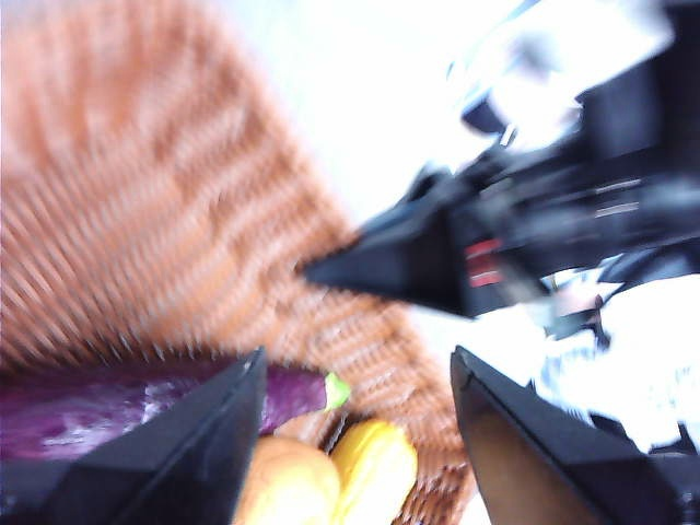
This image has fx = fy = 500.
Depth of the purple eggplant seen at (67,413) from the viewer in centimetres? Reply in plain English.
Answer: 17.7 centimeters.
